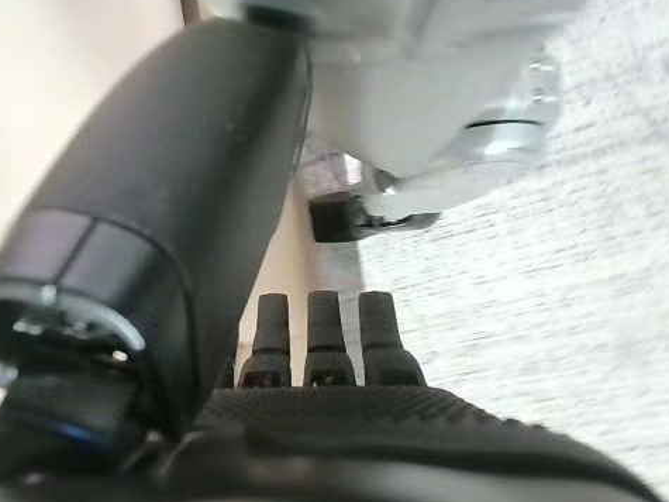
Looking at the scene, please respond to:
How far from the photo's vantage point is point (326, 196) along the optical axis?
0.608 m

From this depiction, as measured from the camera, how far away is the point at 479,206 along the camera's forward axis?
22.66 inches

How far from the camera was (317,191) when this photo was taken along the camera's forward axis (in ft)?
2.016

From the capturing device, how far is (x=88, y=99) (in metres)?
0.338

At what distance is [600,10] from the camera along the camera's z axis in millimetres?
555

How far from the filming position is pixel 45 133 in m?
0.312

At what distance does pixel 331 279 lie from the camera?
61.3cm

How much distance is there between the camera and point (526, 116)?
0.908ft
